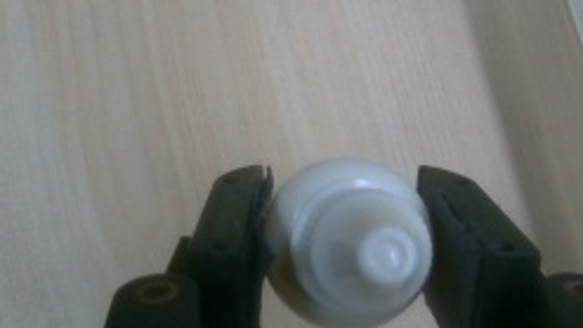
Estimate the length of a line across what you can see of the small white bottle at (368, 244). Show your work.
Real span ≈ 2.6 cm
Opposite edges: (267, 244), (430, 244)
Apparent span = 430 − 267 = 163 px
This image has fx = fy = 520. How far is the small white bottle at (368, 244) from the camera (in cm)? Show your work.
Distance = focal length × real span / apparent span = 520 × 2.6 / 163 = 8.3 cm
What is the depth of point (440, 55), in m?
0.164
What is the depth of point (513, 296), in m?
0.073
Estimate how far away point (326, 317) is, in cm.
8.1
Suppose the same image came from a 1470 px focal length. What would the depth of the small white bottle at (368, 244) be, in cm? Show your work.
Distance = focal length × real span / apparent span = 1470 × 2.6 / 163 = 23.4 cm
